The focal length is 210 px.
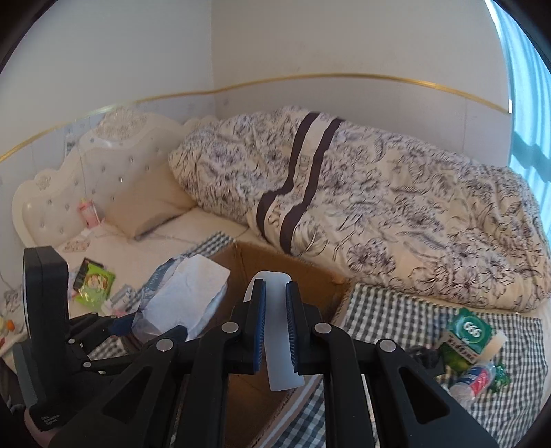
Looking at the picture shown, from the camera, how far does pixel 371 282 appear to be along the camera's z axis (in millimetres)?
431

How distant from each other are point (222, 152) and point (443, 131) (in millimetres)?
1091

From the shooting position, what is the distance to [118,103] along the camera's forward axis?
832 mm

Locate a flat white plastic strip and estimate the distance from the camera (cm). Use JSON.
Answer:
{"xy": [281, 345], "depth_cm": 11.1}

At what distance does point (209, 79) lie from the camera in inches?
52.02

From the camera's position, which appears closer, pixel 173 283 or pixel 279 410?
pixel 279 410

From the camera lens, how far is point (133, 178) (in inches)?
38.38

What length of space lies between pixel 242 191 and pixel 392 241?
1.415ft

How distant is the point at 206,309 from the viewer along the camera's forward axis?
0.674ft

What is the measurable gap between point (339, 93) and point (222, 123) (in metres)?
0.663

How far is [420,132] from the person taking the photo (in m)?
0.827

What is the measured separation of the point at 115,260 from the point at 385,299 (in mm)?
793

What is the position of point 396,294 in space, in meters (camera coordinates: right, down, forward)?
(0.268, 0.140, 0.402)

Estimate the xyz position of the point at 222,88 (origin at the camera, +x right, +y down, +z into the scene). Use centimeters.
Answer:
(-41.4, -111.9, 134.9)

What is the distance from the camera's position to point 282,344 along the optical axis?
11.1 cm

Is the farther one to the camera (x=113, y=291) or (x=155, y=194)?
(x=155, y=194)

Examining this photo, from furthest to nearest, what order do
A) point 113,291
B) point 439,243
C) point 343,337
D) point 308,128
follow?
point 308,128 > point 113,291 > point 439,243 > point 343,337

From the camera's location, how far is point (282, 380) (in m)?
0.099
